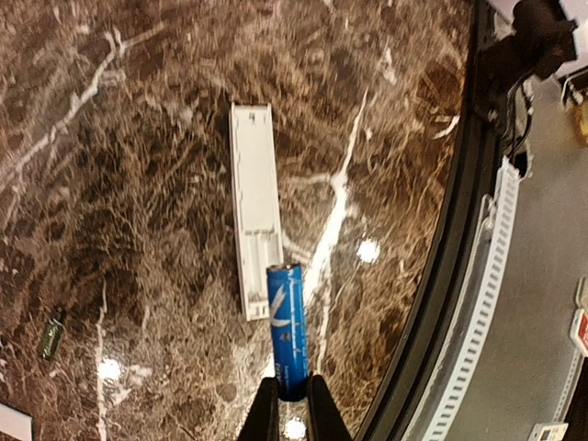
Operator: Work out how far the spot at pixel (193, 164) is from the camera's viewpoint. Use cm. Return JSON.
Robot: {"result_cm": 22.3}
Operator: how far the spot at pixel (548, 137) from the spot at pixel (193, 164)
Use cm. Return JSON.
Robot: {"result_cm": 54.0}
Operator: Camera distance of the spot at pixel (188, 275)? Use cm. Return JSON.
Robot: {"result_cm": 21.4}
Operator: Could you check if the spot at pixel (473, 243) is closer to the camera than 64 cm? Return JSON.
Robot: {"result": true}
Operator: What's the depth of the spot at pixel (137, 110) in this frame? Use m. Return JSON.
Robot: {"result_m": 0.214}
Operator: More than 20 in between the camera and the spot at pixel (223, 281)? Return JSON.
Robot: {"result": false}
